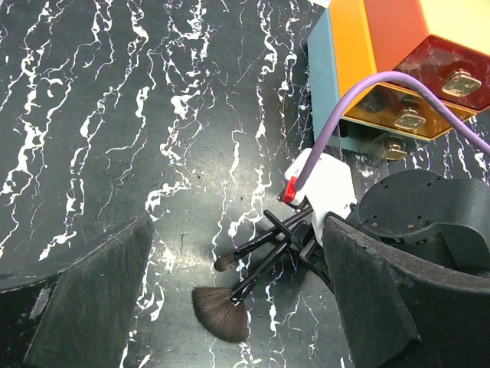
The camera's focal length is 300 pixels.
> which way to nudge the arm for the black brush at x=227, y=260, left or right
left
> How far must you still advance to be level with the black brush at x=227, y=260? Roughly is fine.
8 cm
